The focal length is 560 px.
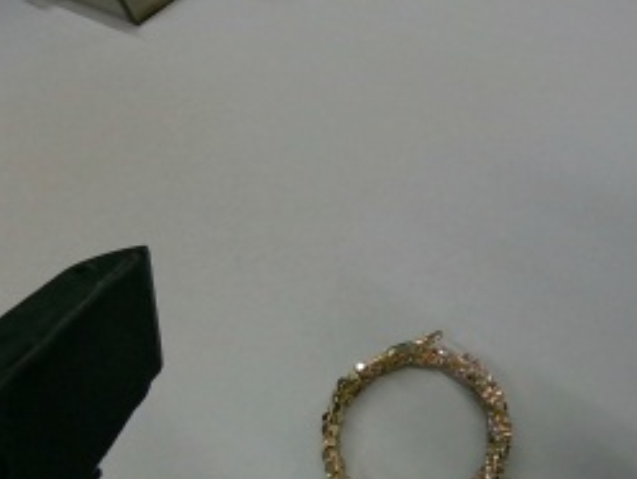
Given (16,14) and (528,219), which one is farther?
(16,14)

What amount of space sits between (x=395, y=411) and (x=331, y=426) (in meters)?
0.02

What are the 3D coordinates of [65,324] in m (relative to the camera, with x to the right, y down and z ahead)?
(-0.030, 0.010, 0.071)

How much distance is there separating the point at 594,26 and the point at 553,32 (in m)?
0.02

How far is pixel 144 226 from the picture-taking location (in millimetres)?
212

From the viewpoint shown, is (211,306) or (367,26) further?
(367,26)

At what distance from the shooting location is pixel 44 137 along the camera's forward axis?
272mm

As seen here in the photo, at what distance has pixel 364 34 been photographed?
260 millimetres

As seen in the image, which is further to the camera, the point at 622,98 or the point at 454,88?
the point at 454,88

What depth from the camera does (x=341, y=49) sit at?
256 millimetres

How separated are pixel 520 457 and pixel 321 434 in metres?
0.05

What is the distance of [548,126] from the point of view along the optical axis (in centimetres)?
19.2

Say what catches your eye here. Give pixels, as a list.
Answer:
- gold bracelet [418,446]

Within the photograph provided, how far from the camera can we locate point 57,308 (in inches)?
2.91

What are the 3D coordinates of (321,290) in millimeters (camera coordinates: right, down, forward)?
(1, 16, 174)

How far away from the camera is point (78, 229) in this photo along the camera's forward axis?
0.22 meters

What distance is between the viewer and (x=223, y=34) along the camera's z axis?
29.4 cm
